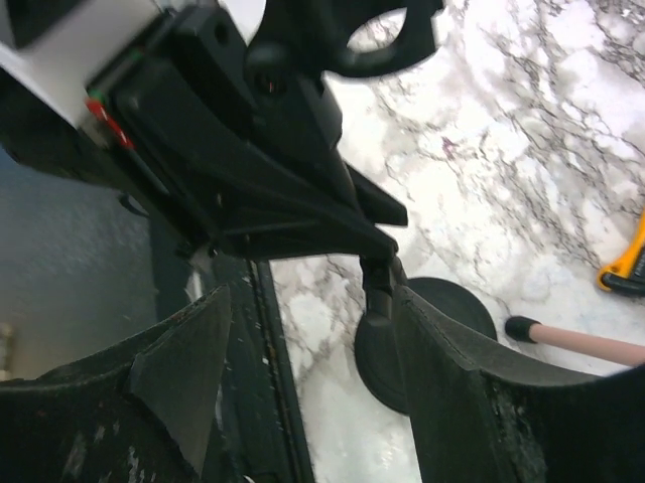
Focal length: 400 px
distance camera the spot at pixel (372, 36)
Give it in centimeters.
That's 45.7 cm.
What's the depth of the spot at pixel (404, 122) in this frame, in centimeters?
Roughly 40.8 cm.
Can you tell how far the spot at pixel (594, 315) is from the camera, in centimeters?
That's 30.0 cm.
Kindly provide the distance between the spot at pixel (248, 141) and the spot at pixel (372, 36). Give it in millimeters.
372 mm or so.
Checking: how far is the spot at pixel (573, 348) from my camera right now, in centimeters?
It's 25.4 cm away.
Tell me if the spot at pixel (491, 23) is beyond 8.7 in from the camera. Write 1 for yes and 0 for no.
1
